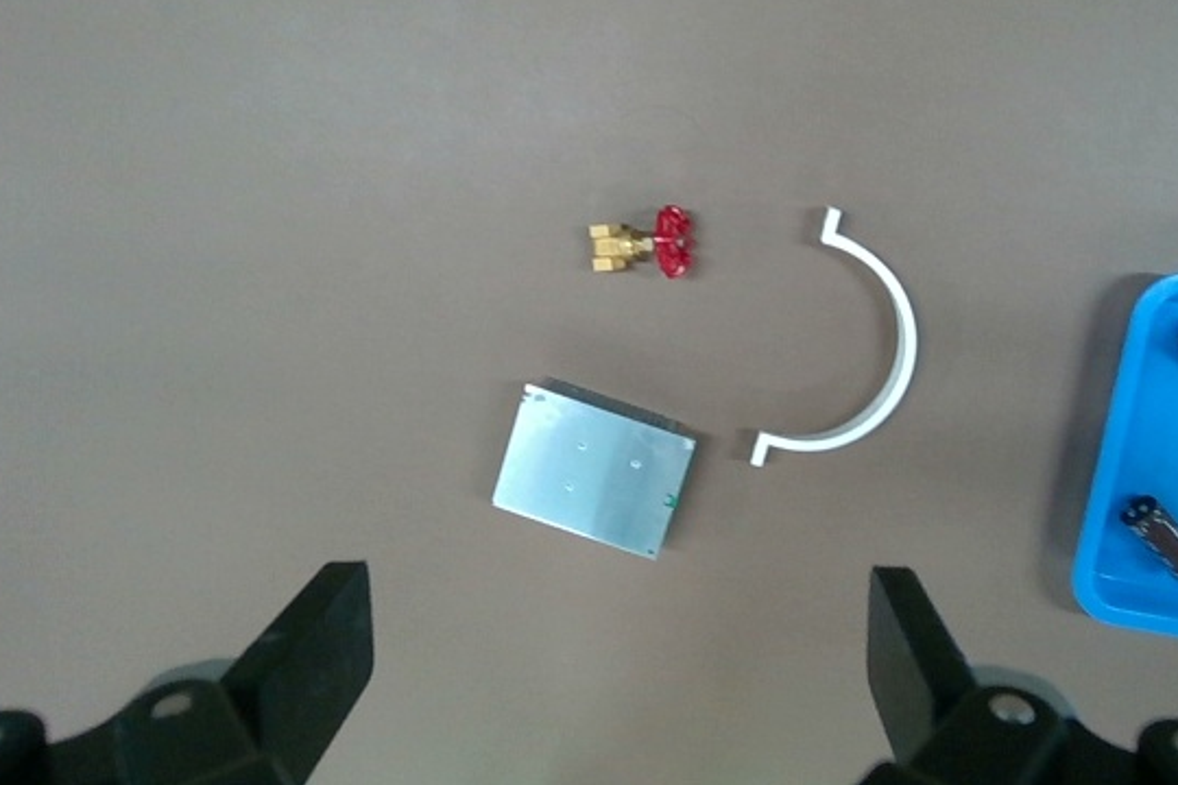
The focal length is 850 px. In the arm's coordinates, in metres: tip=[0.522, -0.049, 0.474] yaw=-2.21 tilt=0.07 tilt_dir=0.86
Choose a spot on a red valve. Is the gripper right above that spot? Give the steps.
Red valve: at (672, 238)
Where the gripper would land: (705, 322)
Error right in the picture ≈ -0.019 m
Error up in the picture ≈ 0.064 m
Picture right, in the arm's axes = (cos(yaw), sin(yaw)) = (cos(-2.21), sin(-2.21)) = (-0.597, -0.803)
Picture up, in the arm's axes = (-sin(yaw), cos(yaw)) = (0.803, -0.597)
Move = error right × picture right + error up × picture up = -0.019 × (-0.597, -0.803) + 0.064 × (0.803, -0.597) = (0.063, -0.023) m
New position = tip + move = (0.522, -0.049) + (0.063, -0.023) = (0.585, -0.072) m
Distance to move = √(0.063² + (-0.023)²) = 0.067 m
Lined up (within 0.02 m)? 0.067 ≥ 0.02, so no
